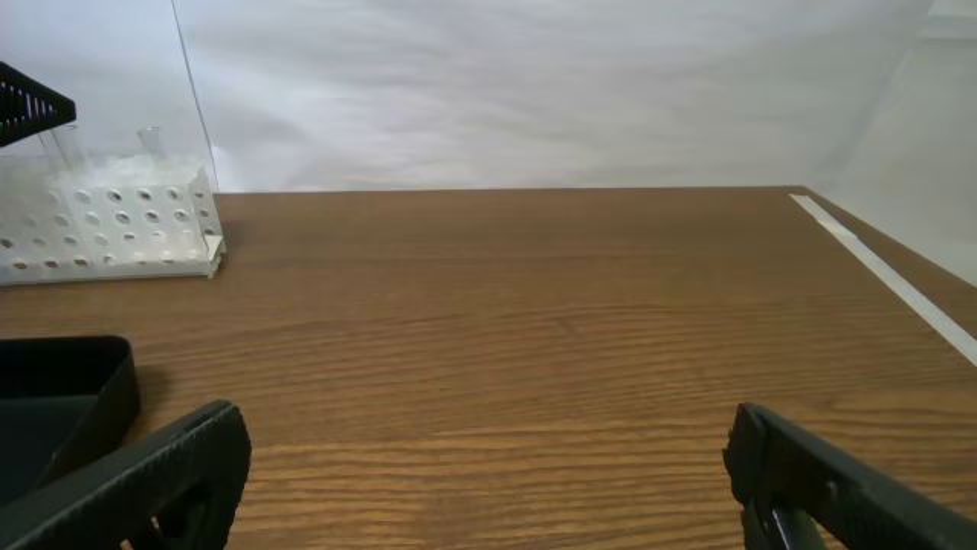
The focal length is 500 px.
The distance from the camera to the black tray seen at (69, 394) comes out to 317 mm.
From the hand's current position, the black tray seen at (69, 394) is to the left.
